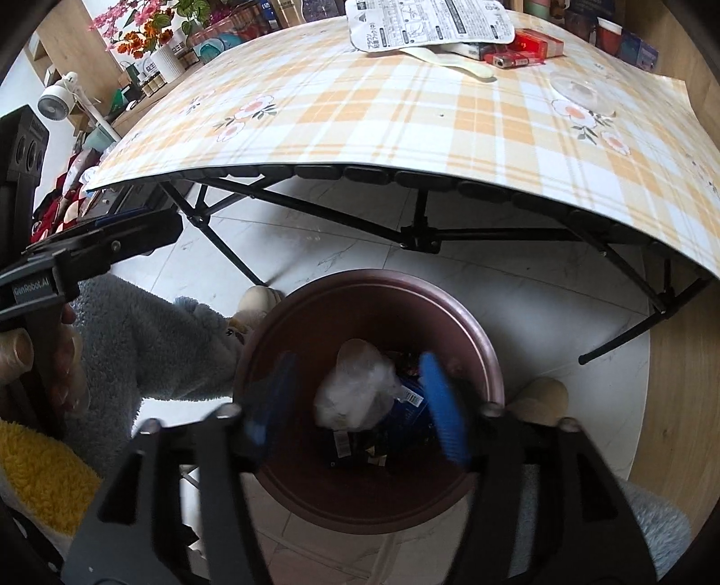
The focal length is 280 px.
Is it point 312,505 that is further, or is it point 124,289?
point 124,289

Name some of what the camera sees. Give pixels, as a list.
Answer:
- crumpled clear bag [355,391]

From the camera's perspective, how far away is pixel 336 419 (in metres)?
0.317

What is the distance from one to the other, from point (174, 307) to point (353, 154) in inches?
14.87

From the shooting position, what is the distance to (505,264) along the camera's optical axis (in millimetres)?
612

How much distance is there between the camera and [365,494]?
25.4cm

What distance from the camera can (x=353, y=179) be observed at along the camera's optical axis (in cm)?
14.2

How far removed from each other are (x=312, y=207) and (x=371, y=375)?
9.00 inches

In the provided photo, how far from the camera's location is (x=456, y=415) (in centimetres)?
7.7

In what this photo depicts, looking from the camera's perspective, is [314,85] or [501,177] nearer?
[501,177]

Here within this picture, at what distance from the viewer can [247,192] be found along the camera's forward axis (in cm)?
30.6

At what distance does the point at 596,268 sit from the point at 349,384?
2.314 ft

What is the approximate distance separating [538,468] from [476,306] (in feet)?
1.857

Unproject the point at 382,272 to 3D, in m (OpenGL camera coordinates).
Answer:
(0.023, 0.017, -0.281)

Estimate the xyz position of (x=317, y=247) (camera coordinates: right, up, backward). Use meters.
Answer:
(-0.117, 0.112, -0.740)

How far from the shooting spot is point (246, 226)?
834 millimetres

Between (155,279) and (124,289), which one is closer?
(124,289)

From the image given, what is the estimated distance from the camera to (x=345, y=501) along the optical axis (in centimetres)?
22.9
